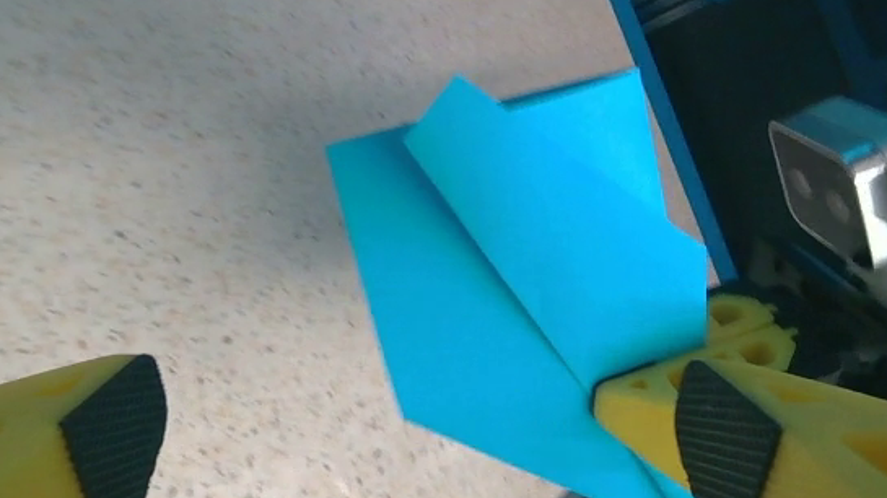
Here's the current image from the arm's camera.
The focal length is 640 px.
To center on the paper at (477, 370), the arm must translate right.
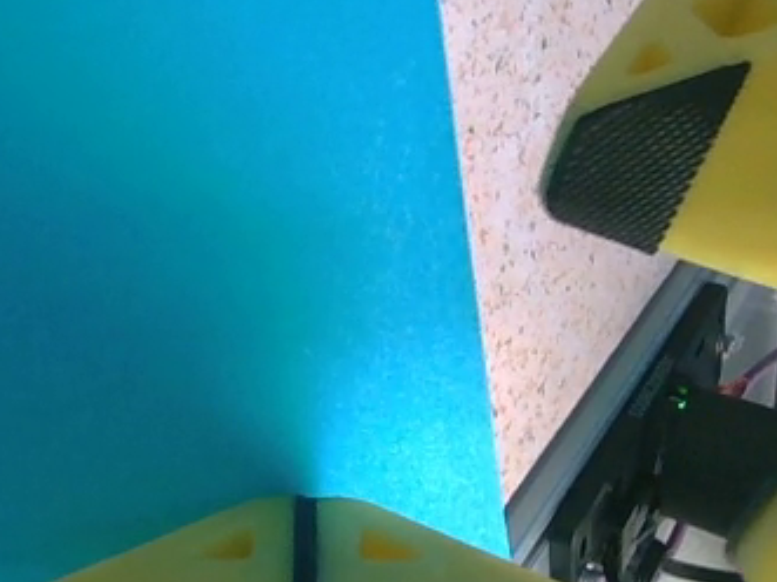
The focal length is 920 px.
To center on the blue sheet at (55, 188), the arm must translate left.
